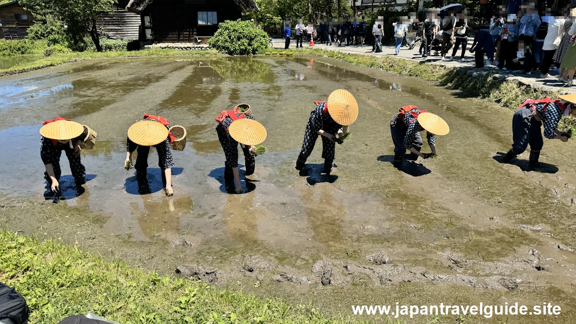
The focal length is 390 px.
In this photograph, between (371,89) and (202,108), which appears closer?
(202,108)

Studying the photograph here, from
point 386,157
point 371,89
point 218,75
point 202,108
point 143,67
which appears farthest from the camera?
point 143,67

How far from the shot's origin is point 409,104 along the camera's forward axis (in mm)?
11219

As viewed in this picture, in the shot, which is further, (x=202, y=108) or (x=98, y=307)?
(x=202, y=108)

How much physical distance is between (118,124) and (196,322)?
751 cm

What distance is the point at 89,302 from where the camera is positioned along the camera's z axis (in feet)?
11.8

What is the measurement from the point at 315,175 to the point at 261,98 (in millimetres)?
6127

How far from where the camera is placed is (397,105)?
441 inches

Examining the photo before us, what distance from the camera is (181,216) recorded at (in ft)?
17.8

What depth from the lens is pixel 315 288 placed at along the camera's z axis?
398cm

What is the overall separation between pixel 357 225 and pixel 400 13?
970 inches

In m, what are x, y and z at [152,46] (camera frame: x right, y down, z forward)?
(-9.88, -8.40, 28.27)

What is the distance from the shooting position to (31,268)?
4090 millimetres

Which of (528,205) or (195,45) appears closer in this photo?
(528,205)

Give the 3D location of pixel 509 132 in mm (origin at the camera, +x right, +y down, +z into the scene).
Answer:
(4889, -640, 8562)

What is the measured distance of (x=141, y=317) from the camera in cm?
340

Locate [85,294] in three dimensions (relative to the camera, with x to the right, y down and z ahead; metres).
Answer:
(-1.94, 1.26, 3.71)

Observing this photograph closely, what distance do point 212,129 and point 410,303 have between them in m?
6.57

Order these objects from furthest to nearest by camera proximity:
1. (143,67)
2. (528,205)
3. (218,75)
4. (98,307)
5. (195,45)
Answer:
(195,45) > (143,67) > (218,75) > (528,205) > (98,307)

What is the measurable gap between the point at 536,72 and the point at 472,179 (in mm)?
7610

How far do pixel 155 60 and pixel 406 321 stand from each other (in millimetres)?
23128

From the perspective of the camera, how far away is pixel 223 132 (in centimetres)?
601

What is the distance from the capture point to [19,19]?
37438 mm
